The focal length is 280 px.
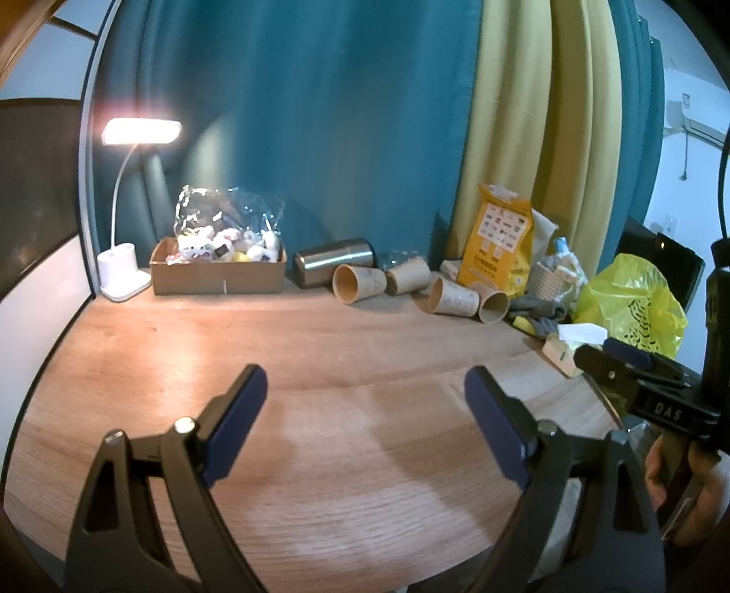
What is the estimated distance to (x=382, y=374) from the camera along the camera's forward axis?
0.37 m

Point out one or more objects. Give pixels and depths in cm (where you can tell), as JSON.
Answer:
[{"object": "lit desk lamp", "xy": [121, 273]}, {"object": "steel tumbler", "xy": [333, 267], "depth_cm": 53.5}]

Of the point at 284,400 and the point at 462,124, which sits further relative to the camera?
the point at 462,124

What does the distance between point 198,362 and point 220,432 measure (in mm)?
296

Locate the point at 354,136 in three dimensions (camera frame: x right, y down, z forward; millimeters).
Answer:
(-19, -327, 505)

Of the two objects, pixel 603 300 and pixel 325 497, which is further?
pixel 603 300

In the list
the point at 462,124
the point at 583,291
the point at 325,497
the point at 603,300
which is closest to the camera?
the point at 325,497

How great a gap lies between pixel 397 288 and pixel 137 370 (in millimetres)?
473

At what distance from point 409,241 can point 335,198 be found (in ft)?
0.71

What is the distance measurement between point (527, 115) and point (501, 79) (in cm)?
11.6

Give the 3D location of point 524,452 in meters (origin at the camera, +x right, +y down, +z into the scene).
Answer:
(0.047, 0.046, 0.063)

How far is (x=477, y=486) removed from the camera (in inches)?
8.84

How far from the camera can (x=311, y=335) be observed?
41.3cm

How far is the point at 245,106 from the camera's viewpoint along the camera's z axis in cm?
39.3

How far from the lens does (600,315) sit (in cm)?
39.7

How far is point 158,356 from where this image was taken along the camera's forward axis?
0.29 metres

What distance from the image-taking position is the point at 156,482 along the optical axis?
0.524ft

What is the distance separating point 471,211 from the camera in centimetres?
66.7
